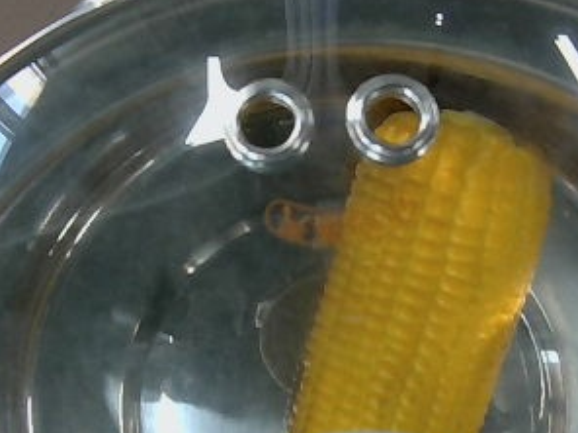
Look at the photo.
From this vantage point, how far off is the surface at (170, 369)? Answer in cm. Maybe 27.6 centimeters.
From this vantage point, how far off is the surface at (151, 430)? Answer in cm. Maybe 27.7 centimeters.
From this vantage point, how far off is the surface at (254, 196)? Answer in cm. Maybe 25.5 centimeters.
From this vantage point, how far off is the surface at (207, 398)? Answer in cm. Maybe 27.7 centimeters.
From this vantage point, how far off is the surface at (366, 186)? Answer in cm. Maybe 22.1 centimeters.
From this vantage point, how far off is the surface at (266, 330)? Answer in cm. Maybe 27.7 centimeters.
